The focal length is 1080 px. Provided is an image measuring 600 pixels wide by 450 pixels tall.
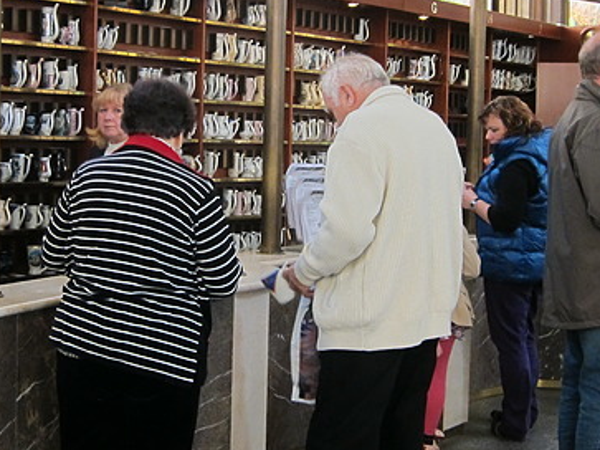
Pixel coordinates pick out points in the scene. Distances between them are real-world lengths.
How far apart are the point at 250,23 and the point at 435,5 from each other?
7.50 ft

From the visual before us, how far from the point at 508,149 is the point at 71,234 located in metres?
2.48

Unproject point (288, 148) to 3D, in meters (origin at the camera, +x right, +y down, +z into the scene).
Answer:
(-0.10, -0.64, 8.95)

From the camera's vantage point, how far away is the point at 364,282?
10.1 feet

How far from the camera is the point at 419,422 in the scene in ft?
11.0

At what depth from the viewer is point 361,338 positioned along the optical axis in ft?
10.1

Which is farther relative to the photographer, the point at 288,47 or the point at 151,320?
the point at 288,47

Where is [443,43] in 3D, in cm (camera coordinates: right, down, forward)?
(138, -175, 1042)

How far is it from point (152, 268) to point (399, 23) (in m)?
7.52

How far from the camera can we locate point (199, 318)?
10.2 ft

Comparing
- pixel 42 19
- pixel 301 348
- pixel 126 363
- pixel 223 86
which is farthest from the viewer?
pixel 223 86

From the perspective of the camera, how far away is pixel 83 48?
7.11 m

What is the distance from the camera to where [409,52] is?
33.3ft

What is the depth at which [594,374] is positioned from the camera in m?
3.83

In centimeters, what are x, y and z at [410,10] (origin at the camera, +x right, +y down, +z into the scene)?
(99, -192, 966)

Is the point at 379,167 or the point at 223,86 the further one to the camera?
the point at 223,86

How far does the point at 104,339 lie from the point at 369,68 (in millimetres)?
1119

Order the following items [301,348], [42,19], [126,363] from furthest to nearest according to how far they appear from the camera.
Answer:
[42,19], [301,348], [126,363]

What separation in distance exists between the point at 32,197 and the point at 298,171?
320 cm

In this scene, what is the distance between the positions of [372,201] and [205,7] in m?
5.26

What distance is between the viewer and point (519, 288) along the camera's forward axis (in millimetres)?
5204

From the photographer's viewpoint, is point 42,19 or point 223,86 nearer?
point 42,19

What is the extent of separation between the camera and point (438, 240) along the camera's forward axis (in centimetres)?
315
